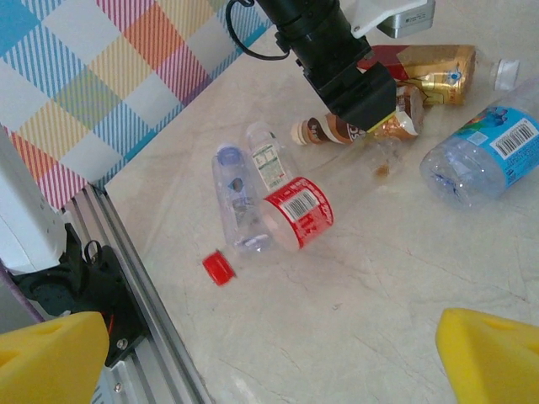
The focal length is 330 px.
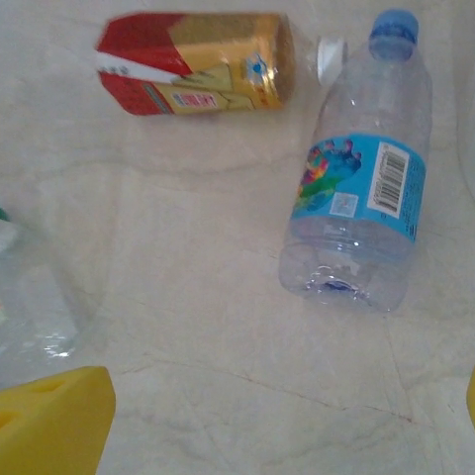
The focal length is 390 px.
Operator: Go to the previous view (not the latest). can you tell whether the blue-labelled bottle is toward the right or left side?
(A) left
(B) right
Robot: B
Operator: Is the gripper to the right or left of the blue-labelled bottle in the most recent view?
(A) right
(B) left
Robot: B
